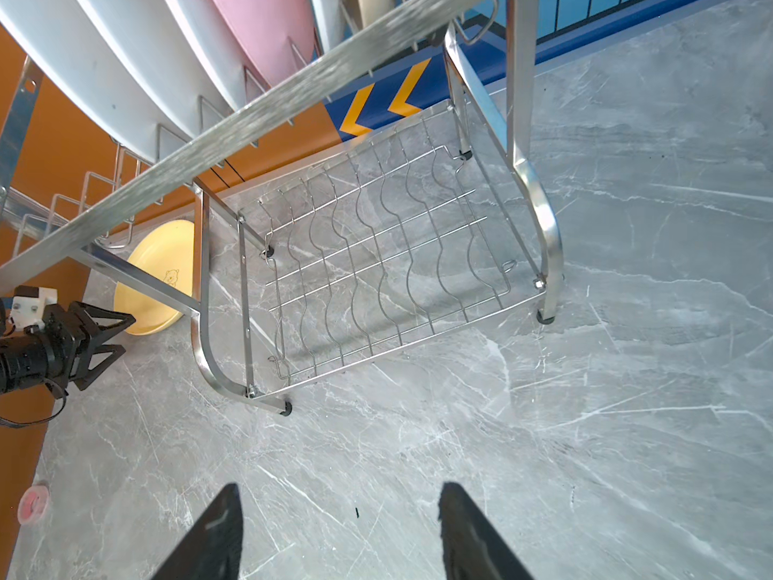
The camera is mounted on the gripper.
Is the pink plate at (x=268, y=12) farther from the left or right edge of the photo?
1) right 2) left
1
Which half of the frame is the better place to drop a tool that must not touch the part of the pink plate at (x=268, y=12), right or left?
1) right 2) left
1
